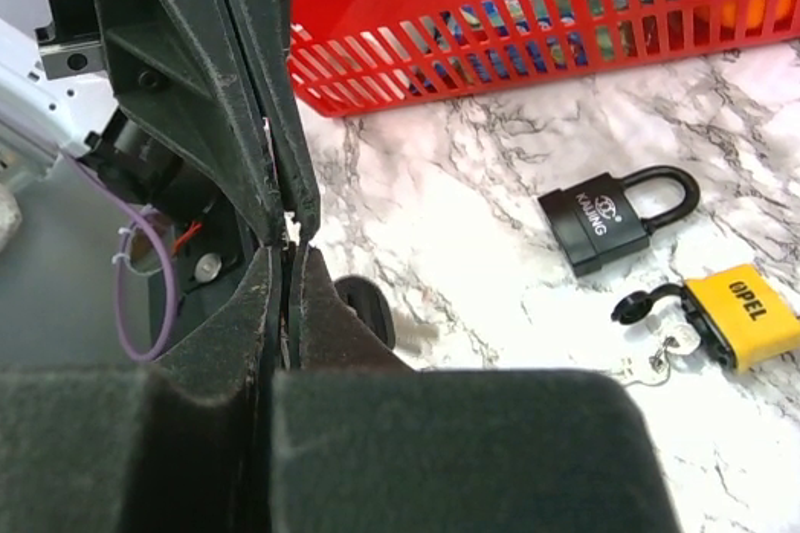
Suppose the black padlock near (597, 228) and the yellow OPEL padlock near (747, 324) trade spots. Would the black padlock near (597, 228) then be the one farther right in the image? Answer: Yes.
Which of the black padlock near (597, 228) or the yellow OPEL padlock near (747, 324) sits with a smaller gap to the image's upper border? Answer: The black padlock.
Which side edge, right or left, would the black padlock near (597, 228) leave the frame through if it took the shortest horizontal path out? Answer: Right.
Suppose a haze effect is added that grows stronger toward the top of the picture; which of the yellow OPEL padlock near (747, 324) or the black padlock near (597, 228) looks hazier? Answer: The black padlock.
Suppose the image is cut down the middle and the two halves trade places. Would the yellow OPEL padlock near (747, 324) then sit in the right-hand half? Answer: No.
